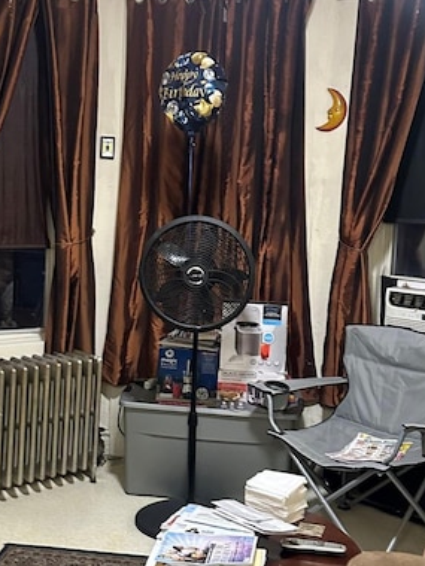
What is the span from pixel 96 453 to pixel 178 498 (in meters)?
0.48

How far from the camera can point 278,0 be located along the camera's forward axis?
3923mm

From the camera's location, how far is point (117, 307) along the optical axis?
13.5 feet

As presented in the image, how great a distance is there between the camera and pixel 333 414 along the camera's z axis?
3.88 meters

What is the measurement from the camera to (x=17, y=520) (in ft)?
11.5

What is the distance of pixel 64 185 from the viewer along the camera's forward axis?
3.98 metres

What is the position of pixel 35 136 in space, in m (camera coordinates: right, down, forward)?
(-0.90, -0.74, 4.03)

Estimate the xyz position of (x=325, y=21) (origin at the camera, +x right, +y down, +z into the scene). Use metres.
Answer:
(0.55, -1.28, 4.01)

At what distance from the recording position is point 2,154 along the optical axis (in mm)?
3957

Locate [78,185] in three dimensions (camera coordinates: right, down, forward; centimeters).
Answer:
(-67, -49, 402)

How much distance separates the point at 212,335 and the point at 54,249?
94 centimetres

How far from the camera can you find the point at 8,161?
3.98 meters

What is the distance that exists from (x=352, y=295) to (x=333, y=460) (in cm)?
99

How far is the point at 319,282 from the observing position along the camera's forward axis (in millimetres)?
4131

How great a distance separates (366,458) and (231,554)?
3.81ft

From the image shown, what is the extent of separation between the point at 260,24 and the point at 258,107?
395 millimetres

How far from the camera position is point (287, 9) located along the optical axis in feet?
12.9

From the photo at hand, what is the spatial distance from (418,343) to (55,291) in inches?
69.7
